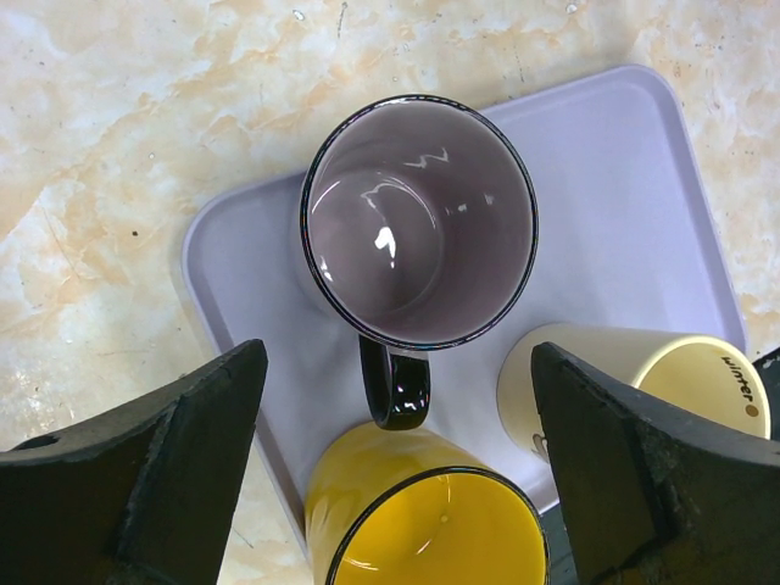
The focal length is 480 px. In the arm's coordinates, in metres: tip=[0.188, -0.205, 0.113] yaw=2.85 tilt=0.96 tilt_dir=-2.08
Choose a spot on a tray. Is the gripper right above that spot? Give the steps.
Tray: pixel (629, 256)
Going straight down, the gripper lands at: (380, 350)
Offset right in the picture ≈ 0.179 m
Offset up in the picture ≈ 0.050 m
Picture right, in the arm's axes = (cos(yaw), sin(yaw)) = (cos(2.85), sin(2.85)) = (-0.958, 0.287)
Picture up, in the arm's axes = (-sin(yaw), cos(yaw)) = (-0.287, -0.958)
Move = offset right × picture right + offset up × picture up = 0.179 × (-0.958, 0.287) + 0.050 × (-0.287, -0.958) = (-0.186, 0.003) m
Goal = tip + move = (0.188, -0.205) + (-0.186, 0.003) = (0.002, -0.202) m
Distance to move = √((-0.186)² + 0.003²) = 0.186 m
Lined up (within 0.02 m)? 0.186 ≥ 0.02, so no
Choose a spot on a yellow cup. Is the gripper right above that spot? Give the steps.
Yellow cup: pixel (405, 511)
Going straight down, the gripper lands at: (380, 350)
Offset right in the picture ≈ 0.029 m
Offset up in the picture ≈ -0.087 m
Picture right, in the arm's axes = (cos(yaw), sin(yaw)) = (cos(2.85), sin(2.85)) = (-0.958, 0.287)
Picture up, in the arm's axes = (-sin(yaw), cos(yaw)) = (-0.287, -0.958)
Move = offset right × picture right + offset up × picture up = 0.029 × (-0.958, 0.287) + (-0.087) × (-0.287, -0.958) = (-0.003, 0.092) m
Goal = tip + move = (0.188, -0.205) + (-0.003, 0.092) = (0.185, -0.113) m
Distance to move = √((-0.003)² + 0.092²) = 0.092 m
Lined up (within 0.02 m)? 0.092 ≥ 0.02, so no
